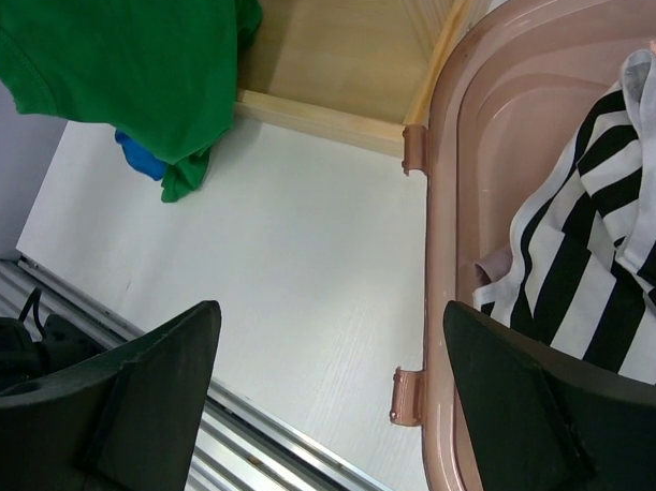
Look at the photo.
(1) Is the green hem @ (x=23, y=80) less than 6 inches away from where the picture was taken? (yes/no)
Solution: No.
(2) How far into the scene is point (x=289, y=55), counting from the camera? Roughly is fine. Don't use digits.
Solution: Twenty inches.
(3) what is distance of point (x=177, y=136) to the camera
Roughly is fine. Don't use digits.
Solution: Seventeen inches.
